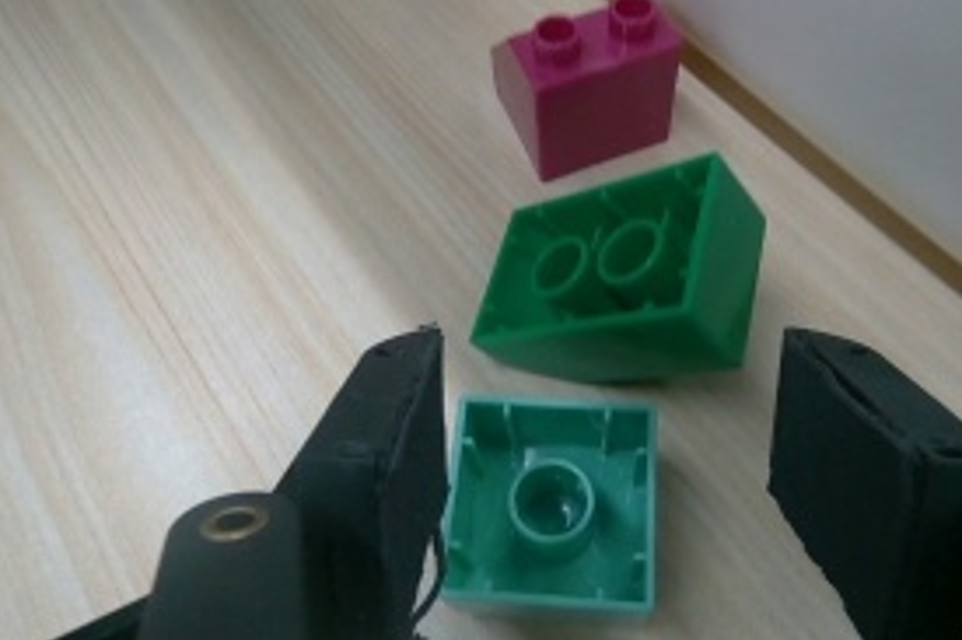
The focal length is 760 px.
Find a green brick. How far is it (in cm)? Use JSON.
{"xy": [620, 292], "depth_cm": 13.0}
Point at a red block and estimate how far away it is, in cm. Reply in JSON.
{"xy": [589, 68], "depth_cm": 14.7}
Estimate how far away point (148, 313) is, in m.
0.160
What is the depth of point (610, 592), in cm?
11.2
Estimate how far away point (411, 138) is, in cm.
17.9
